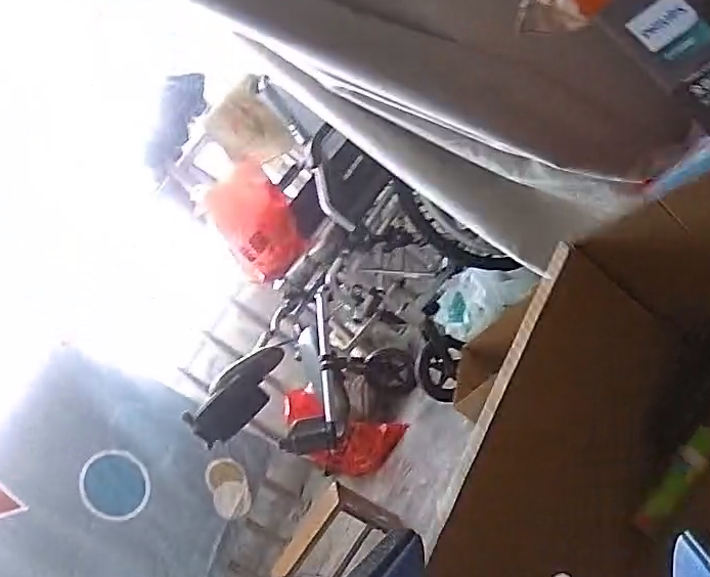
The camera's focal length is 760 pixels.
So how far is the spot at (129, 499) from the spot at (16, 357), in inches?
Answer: Approx. 23 in.
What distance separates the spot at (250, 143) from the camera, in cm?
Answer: Approx. 261 cm.
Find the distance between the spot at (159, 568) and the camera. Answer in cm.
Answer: Approx. 229 cm.
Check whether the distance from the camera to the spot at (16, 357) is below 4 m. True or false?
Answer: True.
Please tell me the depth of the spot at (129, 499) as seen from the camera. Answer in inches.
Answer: Approx. 91 in.
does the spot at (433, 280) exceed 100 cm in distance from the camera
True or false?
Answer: True.
